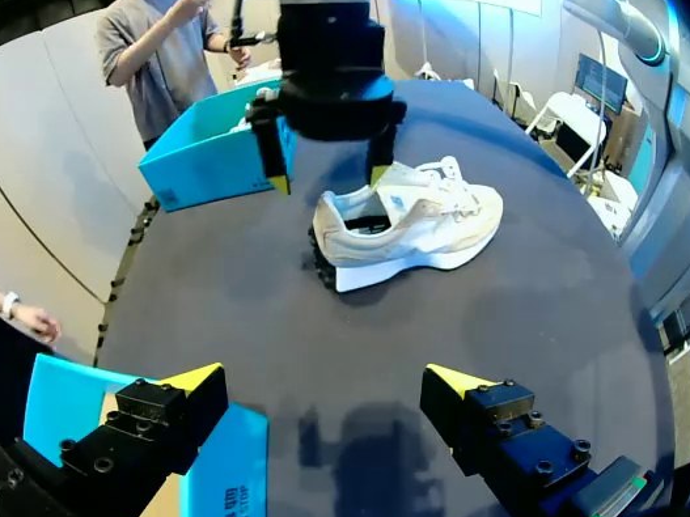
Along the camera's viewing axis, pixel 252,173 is 48.5cm out.
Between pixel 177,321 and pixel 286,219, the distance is 24.5cm.
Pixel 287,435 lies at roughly 25.1cm from the camera.
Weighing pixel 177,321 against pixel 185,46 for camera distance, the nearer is pixel 177,321.
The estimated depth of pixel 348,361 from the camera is 30.1cm.
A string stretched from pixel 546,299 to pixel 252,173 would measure 53.6cm.
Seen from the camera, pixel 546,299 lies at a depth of 31.3cm.
